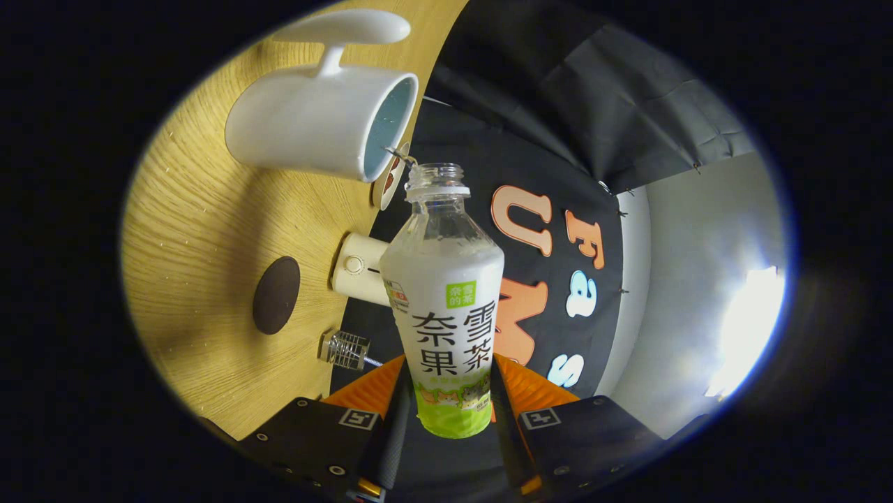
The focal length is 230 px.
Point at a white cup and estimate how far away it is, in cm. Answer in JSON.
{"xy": [314, 119], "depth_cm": 5.9}
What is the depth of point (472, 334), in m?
0.096
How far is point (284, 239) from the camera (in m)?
0.173
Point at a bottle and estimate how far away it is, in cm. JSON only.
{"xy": [441, 263], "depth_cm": 8.2}
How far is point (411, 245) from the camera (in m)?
0.087
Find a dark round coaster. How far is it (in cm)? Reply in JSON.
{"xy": [280, 280], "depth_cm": 18.0}
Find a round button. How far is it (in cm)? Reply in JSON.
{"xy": [351, 264], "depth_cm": 33.6}
